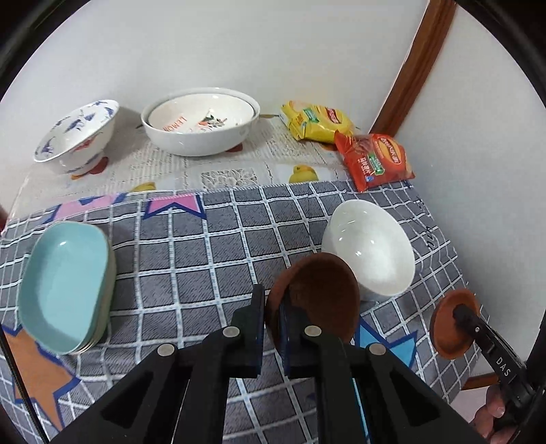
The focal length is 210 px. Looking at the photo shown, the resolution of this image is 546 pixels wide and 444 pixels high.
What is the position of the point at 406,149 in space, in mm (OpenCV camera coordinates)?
(422, -273, 504)

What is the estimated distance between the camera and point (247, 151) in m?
0.34

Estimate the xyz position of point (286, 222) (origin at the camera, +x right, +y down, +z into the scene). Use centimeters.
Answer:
(2.2, -2.0, 27.0)

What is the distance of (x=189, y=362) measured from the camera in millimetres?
64

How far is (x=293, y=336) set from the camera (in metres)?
0.08

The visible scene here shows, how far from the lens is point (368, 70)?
375mm

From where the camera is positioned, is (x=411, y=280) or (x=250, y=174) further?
(x=250, y=174)

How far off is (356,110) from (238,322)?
632 mm

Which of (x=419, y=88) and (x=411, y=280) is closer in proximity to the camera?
(x=411, y=280)

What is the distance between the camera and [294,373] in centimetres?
6.5

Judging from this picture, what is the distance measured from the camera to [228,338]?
0.07 metres

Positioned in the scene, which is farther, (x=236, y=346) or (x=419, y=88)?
(x=419, y=88)

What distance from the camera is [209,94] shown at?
33.3 cm

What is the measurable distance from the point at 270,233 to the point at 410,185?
1.232ft

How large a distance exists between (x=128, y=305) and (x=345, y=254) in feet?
0.84

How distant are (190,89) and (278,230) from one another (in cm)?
33.4

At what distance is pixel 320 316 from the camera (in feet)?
0.44

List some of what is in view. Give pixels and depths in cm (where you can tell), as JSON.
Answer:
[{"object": "yellow snack bag", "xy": [317, 122], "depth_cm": 35.9}, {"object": "small brown dish", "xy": [314, 296], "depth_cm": 13.8}, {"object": "red snack bag", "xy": [375, 160], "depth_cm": 32.7}, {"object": "plain white bowl", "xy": [372, 253], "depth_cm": 25.1}, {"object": "checked cloth", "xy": [191, 273], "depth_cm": 21.0}, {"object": "blue-patterned bowl", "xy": [78, 136]}]
